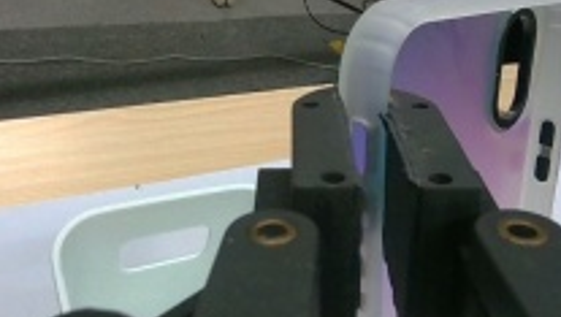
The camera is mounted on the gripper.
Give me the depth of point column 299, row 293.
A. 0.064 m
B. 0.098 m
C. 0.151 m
A. 0.064 m
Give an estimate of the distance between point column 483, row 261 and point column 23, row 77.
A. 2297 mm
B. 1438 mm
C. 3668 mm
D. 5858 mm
B. 1438 mm
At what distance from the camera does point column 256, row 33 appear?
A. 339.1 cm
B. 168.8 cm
B. 168.8 cm
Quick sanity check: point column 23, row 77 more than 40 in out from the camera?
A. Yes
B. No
A. Yes
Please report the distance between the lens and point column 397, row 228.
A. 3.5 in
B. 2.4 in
A. 3.5 in
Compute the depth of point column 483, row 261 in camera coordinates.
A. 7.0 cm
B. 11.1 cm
A. 7.0 cm
